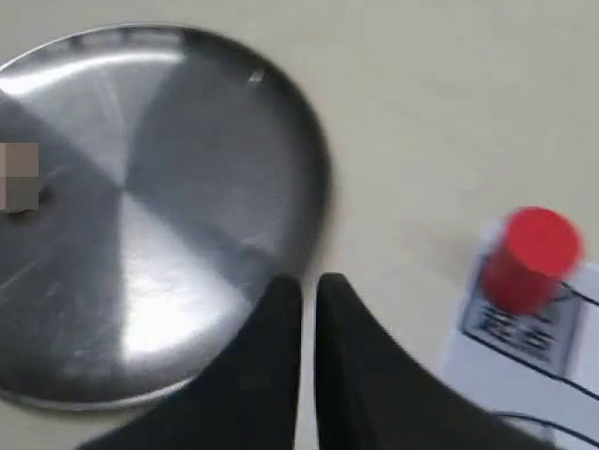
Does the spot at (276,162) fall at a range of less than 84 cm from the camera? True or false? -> true
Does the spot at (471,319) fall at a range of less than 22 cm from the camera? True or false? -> false
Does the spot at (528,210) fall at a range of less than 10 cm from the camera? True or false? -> false
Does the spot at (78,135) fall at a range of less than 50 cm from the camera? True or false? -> true
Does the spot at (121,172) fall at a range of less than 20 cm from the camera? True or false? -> false
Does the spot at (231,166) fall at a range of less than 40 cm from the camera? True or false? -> true
